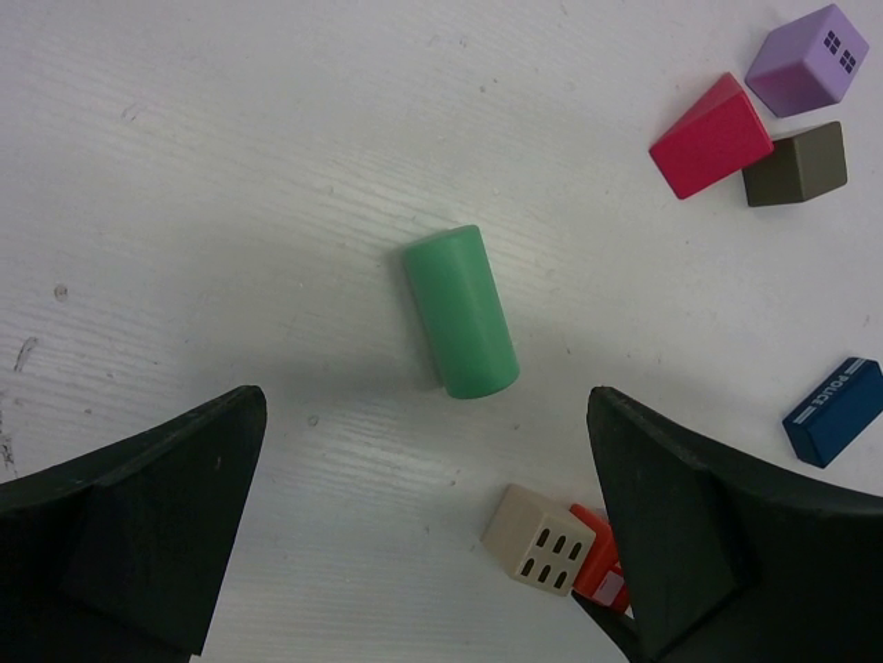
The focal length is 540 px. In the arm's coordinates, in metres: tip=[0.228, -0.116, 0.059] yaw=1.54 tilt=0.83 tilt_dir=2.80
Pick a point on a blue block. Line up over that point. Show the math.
Blue block: at (842, 408)
Going straight down, the gripper lands at: (375, 390)
Gap right in the image ≈ 0.248 m
Gap up in the image ≈ -0.021 m
Image right, in the arm's axes = (cos(yaw), sin(yaw)) = (cos(1.54), sin(1.54)) = (0.031, 1.000)
Image up, in the arm's axes = (-sin(yaw), cos(yaw)) = (-1.000, 0.031)
Move = gap right · image right + gap up · image up = 0.248 · (0.031, 1.000) + (-0.021) · (-1.000, 0.031) = (0.029, 0.247) m
Goal = tip + move = (0.228, -0.116) + (0.029, 0.247) = (0.257, 0.131) m
Distance to move = √(0.029² + 0.247²) = 0.249 m
Lined up to begin with (within 0.02 m)? 0.249 ≥ 0.02, so no
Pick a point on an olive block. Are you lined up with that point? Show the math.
Olive block: at (805, 166)
Going straight down, the gripper lands at: (375, 390)
Gap right in the image ≈ 0.182 m
Gap up in the image ≈ 0.094 m
Image right, in the arm's axes = (cos(yaw), sin(yaw)) = (cos(1.54), sin(1.54)) = (0.031, 1.000)
Image up, in the arm's axes = (-sin(yaw), cos(yaw)) = (-1.000, 0.031)
Move = gap right · image right + gap up · image up = 0.182 · (0.031, 1.000) + 0.094 · (-1.000, 0.031) = (-0.088, 0.185) m
Goal = tip + move = (0.228, -0.116) + (-0.088, 0.185) = (0.140, 0.069) m
Distance to move = √((-0.088)² + 0.185²) = 0.205 m
Lined up (within 0.02 m)? 0.205 ≥ 0.02, so no
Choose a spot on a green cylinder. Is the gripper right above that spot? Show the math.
Green cylinder: at (449, 268)
Going straight down, the gripper lands at: (375, 390)
Gap right in the image ≈ 0.020 m
Gap up in the image ≈ 0.046 m
Image right, in the arm's axes = (cos(yaw), sin(yaw)) = (cos(1.54), sin(1.54)) = (0.031, 1.000)
Image up, in the arm's axes = (-sin(yaw), cos(yaw)) = (-1.000, 0.031)
Move = gap right · image right + gap up · image up = 0.020 · (0.031, 1.000) + 0.046 · (-1.000, 0.031) = (-0.045, 0.021) m
Goal = tip + move = (0.228, -0.116) + (-0.045, 0.021) = (0.183, -0.095) m
Distance to move = √((-0.045)² + 0.021²) = 0.050 m
Lined up (within 0.02 m)? 0.050 ≥ 0.02, so no
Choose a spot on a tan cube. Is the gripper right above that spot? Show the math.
Tan cube: at (541, 544)
Going straight down, the gripper lands at: (375, 390)
Gap right in the image ≈ 0.060 m
Gap up in the image ≈ -0.059 m
Image right, in the arm's axes = (cos(yaw), sin(yaw)) = (cos(1.54), sin(1.54)) = (0.031, 1.000)
Image up, in the arm's axes = (-sin(yaw), cos(yaw)) = (-1.000, 0.031)
Move = gap right · image right + gap up · image up = 0.060 · (0.031, 1.000) + (-0.059) · (-1.000, 0.031) = (0.061, 0.058) m
Goal = tip + move = (0.228, -0.116) + (0.061, 0.058) = (0.289, -0.058) m
Distance to move = √(0.061² + 0.058²) = 0.084 m
Lined up (within 0.02 m)? 0.084 ≥ 0.02, so no
